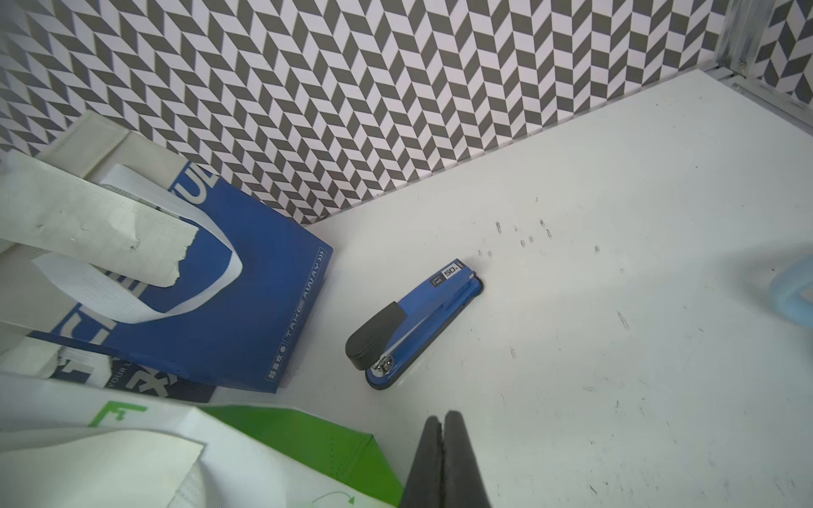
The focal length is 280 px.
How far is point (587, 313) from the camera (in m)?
0.261
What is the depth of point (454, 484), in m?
0.065
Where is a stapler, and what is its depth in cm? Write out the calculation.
Position in the image: (399, 332)
Endpoints: (361, 369), (465, 265)
Apparent size = √((465 − 361)² + (369 − 265)²) = 147 px
Real size ≈ 13.9 cm
Distance from the camera = focal length × real size ÷ apparent size = 280 × 13.9 ÷ 147 = 26.5 cm
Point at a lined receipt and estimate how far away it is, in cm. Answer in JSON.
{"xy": [91, 212], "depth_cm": 26.9}
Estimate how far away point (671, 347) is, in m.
0.222
